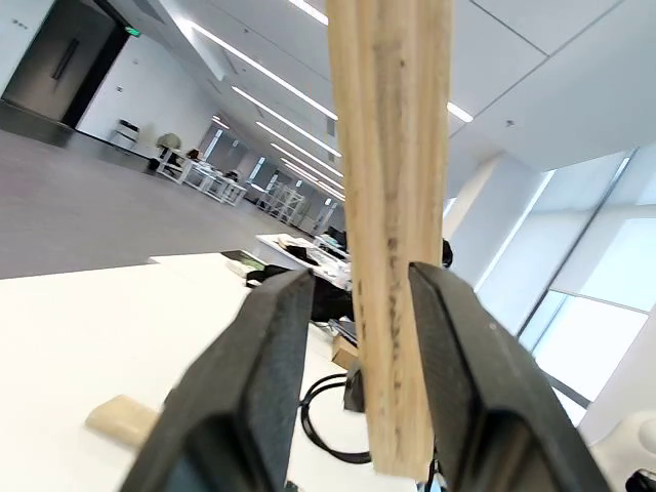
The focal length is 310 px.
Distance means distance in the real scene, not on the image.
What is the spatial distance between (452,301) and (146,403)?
42.9 cm

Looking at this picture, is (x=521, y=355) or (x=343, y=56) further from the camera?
(x=343, y=56)

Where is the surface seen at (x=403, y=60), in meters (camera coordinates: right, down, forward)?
(0.019, -0.068, 0.106)

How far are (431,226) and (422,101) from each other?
4.4 centimetres

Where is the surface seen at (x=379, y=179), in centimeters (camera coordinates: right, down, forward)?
(1.3, -3.1, 11.6)

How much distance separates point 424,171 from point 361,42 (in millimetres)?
49

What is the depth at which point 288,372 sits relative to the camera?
0.073 meters

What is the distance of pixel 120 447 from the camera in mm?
304

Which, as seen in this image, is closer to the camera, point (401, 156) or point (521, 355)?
point (521, 355)

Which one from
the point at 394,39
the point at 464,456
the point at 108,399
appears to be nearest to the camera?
the point at 464,456

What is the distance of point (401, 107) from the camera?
4.33 inches

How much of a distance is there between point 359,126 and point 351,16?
0.113 ft

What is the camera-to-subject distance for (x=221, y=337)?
0.063 meters

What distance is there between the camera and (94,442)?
296mm

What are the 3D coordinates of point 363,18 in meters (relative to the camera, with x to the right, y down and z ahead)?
(0.006, -0.081, 0.104)

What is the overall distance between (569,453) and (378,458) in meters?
0.125

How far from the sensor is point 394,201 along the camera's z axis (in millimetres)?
117

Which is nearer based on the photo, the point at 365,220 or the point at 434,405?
the point at 434,405

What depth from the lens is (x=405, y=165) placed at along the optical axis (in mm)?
114

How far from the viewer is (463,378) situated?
0.058 m

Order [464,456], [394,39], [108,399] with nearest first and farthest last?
[464,456] < [394,39] < [108,399]

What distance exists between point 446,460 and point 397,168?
91 millimetres

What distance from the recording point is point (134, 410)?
12.87 inches
